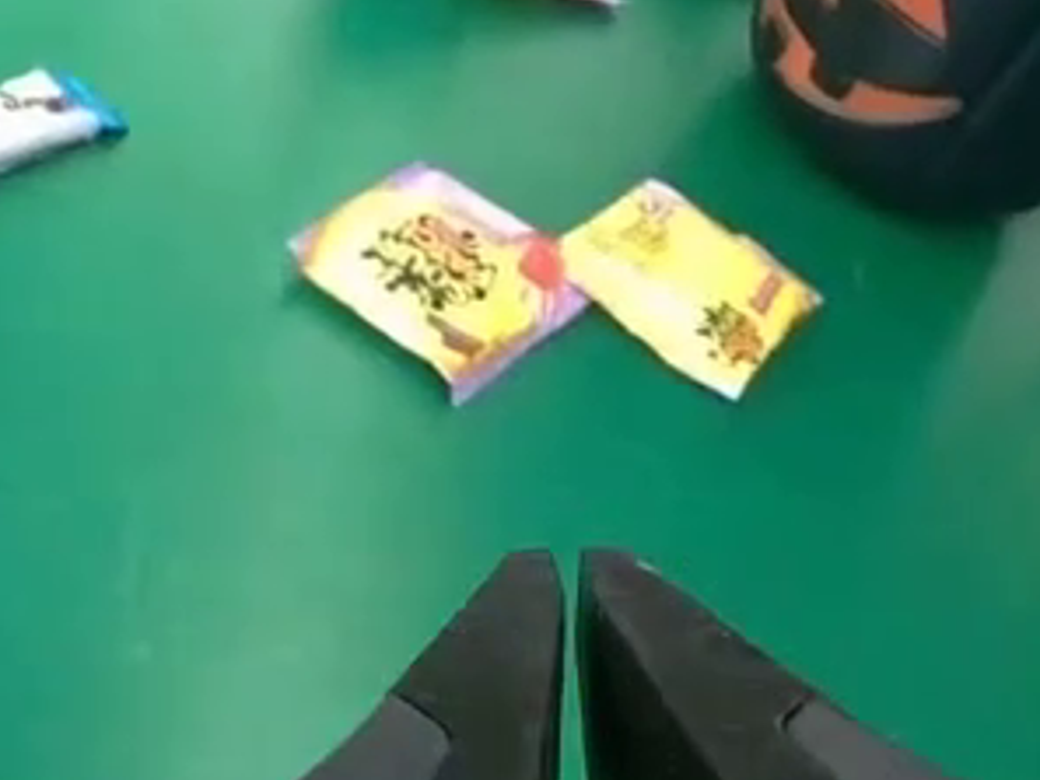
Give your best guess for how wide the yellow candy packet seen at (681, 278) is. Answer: 7.6 cm
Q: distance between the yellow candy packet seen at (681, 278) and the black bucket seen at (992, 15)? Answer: 13.2 cm
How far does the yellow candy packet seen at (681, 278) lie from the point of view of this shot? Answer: 38.6 cm
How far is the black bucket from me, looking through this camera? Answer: 37.0 cm
